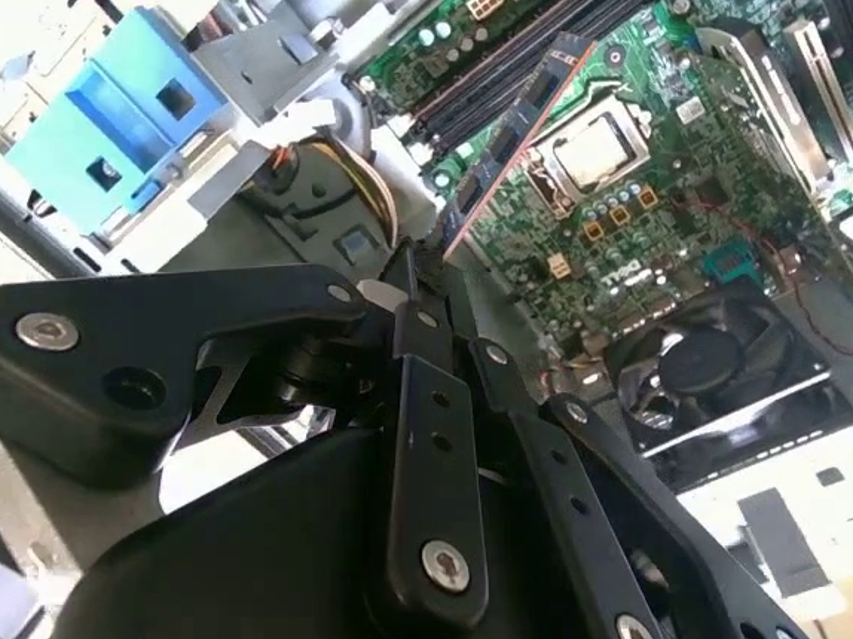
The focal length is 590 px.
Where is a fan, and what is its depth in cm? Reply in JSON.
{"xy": [705, 375], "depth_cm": 29.7}
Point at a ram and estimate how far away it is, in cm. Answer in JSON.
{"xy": [510, 152], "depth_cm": 16.4}
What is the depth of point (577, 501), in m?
0.082
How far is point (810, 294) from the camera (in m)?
0.326
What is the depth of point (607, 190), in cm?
36.1
